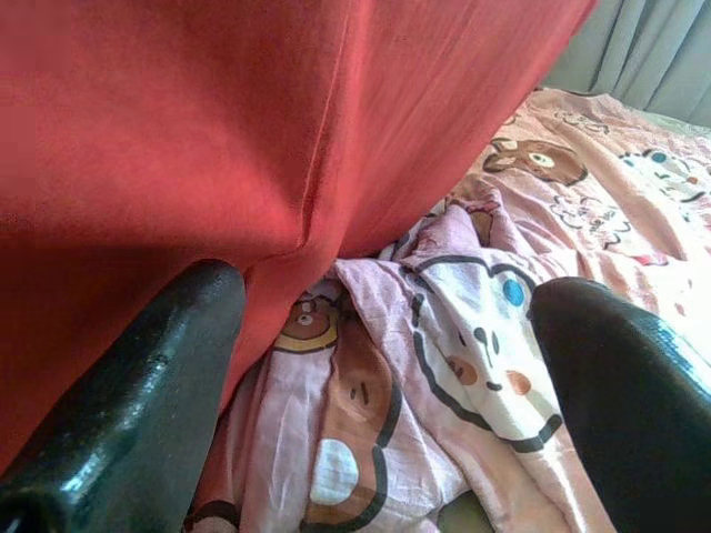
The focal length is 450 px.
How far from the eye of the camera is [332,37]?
0.272ft

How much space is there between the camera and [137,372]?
6.1 centimetres

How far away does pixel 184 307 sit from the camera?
74 millimetres

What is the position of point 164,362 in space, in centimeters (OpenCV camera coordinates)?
(-2.8, 1.4, 6.4)

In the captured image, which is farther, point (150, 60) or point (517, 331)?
point (517, 331)

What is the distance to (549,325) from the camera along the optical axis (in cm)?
9.5

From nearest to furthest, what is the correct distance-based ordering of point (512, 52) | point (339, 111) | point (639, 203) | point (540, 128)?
point (339, 111), point (512, 52), point (639, 203), point (540, 128)

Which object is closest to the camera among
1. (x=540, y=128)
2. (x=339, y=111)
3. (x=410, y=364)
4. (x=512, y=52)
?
(x=339, y=111)

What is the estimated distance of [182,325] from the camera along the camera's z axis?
7.0cm

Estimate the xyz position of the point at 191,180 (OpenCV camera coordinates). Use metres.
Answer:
(-0.031, -0.016, 0.083)

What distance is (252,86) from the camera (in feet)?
0.276

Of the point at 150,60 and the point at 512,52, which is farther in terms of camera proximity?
the point at 512,52

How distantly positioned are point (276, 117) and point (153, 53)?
0.026 meters

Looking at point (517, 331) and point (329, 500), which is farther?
point (517, 331)

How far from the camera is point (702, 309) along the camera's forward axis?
0.549 metres

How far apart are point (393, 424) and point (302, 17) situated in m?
0.317

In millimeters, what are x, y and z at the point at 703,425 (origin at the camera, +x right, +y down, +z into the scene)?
(45, 21, 58)

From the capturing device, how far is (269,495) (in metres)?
0.297

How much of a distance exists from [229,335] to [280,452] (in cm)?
25.3

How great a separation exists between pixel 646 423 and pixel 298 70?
84mm

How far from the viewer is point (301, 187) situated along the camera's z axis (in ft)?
0.354

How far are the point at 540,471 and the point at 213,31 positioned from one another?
15.35 inches

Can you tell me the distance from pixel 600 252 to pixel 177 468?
23.67 inches
